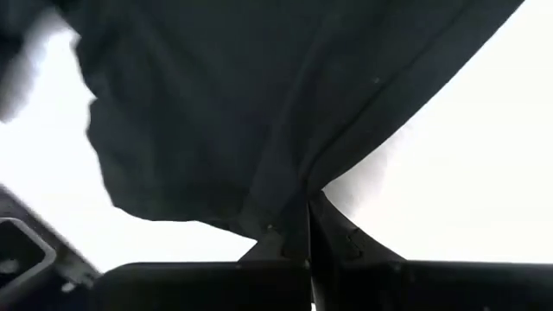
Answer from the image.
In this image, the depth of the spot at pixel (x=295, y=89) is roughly 5.0 inches.
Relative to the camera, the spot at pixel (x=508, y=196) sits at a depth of 4.7 inches.
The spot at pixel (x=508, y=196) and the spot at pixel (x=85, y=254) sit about 10.1 inches from each other.
